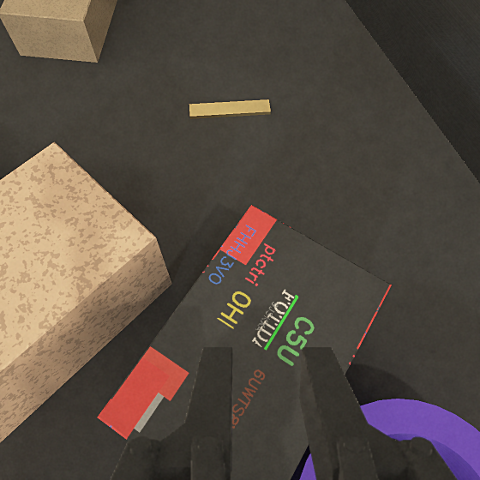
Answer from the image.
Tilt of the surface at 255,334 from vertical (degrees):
90
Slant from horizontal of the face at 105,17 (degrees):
90
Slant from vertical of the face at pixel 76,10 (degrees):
90
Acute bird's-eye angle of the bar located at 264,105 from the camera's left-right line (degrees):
5
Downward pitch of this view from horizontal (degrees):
65
